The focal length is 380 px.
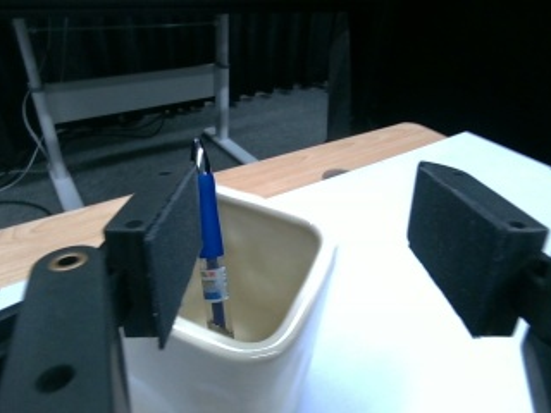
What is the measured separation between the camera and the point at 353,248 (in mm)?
326

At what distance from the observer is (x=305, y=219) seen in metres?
0.169

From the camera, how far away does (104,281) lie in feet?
0.213

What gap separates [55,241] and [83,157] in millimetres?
1576

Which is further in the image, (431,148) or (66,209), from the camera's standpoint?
(66,209)

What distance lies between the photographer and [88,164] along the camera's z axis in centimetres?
166.7

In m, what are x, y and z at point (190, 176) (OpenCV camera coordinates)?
(-0.023, -0.008, 0.102)

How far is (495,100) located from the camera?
41.61 inches

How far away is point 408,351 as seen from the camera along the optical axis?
244 millimetres

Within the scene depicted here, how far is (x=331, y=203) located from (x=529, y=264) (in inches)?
11.92

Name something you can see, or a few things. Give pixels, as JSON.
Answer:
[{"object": "blue pen", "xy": [209, 226]}]

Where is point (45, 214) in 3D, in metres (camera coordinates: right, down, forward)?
(-0.846, 0.028, 1.376)

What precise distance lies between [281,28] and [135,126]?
1.057m

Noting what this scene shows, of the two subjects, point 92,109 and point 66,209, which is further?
point 92,109

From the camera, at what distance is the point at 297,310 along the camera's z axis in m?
0.128

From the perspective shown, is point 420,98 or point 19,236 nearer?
point 19,236

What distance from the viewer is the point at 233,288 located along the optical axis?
0.214m

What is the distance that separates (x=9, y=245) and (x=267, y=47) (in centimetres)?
222.0
